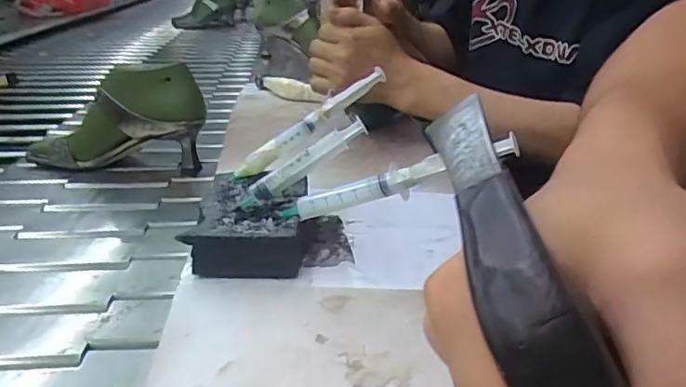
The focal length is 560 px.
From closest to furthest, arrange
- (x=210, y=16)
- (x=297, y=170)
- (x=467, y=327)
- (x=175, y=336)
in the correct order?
(x=467, y=327)
(x=175, y=336)
(x=297, y=170)
(x=210, y=16)

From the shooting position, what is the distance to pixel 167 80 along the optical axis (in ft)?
2.230

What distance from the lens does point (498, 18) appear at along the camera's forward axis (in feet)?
2.814

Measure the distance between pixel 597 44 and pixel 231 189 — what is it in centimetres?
49.3

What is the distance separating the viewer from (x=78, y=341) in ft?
1.346

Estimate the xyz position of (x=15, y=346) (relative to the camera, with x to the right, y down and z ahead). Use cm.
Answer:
(-24.0, 11.2, 40.8)

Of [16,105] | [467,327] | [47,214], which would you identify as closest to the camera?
[467,327]

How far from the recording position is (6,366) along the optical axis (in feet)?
1.278

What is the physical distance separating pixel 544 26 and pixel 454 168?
620mm

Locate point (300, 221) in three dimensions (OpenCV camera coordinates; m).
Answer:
(-0.031, 0.021, 0.403)

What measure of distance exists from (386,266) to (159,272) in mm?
215

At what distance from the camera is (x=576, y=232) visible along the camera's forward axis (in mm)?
163

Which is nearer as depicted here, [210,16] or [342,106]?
[342,106]

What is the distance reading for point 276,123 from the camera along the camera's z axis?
2.533ft

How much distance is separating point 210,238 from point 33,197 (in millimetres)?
380

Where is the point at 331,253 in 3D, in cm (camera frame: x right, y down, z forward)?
(-0.9, 4.6, 42.7)

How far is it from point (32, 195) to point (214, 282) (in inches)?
15.23

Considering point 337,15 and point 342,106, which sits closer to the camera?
point 342,106

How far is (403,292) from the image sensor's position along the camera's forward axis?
38.1 cm

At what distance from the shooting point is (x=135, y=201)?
64.2 centimetres

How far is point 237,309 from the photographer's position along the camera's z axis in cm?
36.2

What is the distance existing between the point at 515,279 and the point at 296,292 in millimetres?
255

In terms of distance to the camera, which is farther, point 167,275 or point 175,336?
point 167,275
